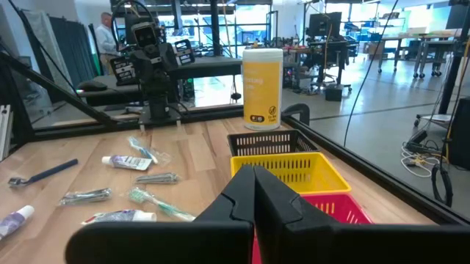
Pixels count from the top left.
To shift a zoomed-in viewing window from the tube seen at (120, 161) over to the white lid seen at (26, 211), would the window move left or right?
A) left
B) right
A
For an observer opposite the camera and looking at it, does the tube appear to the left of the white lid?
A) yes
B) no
A
